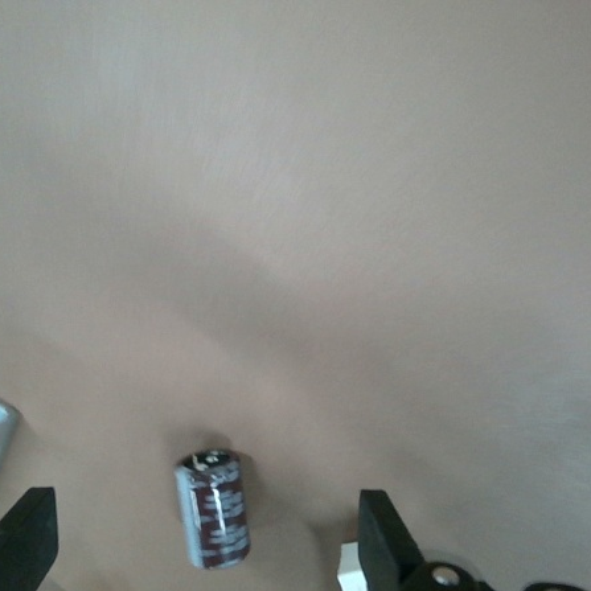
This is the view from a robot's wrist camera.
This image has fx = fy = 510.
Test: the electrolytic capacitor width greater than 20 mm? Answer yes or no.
Yes
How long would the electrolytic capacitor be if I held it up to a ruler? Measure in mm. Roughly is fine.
53
